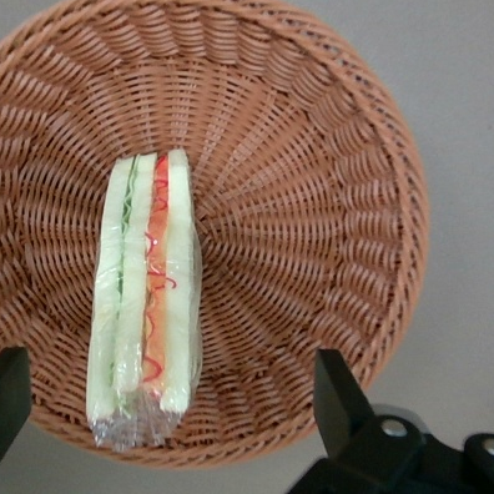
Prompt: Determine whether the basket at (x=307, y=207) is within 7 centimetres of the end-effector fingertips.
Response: Nope.

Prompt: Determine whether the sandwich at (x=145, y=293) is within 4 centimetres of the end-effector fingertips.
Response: Nope.

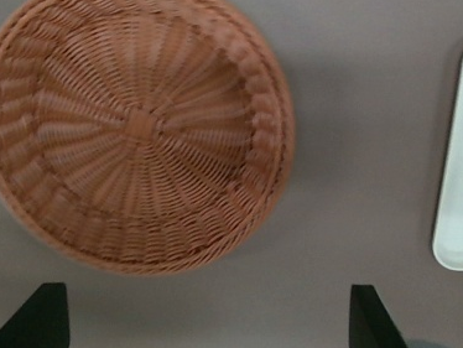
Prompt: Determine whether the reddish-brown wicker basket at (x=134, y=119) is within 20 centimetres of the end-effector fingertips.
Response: Nope.

